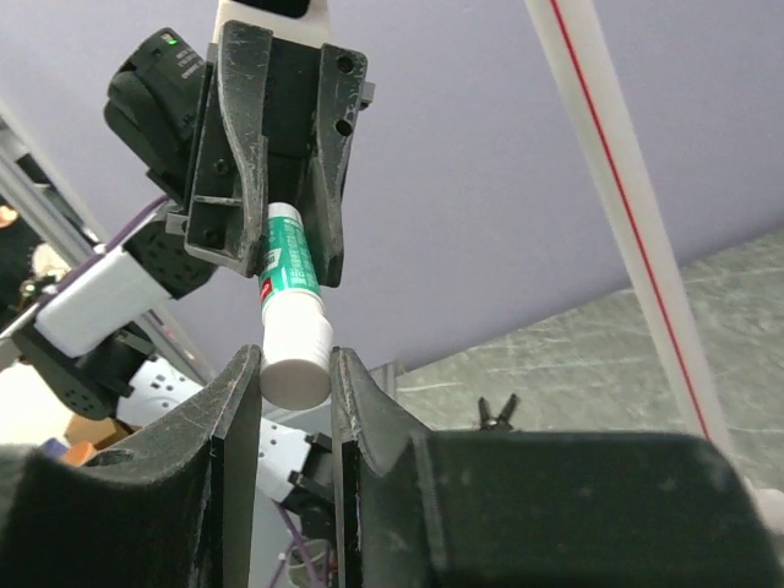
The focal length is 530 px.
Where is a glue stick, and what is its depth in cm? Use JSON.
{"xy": [299, 333], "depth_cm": 14.0}
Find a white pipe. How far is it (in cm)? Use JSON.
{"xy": [577, 37], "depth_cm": 24.6}
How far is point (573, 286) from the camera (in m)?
0.745
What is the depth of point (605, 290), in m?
0.732
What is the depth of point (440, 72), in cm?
61.7
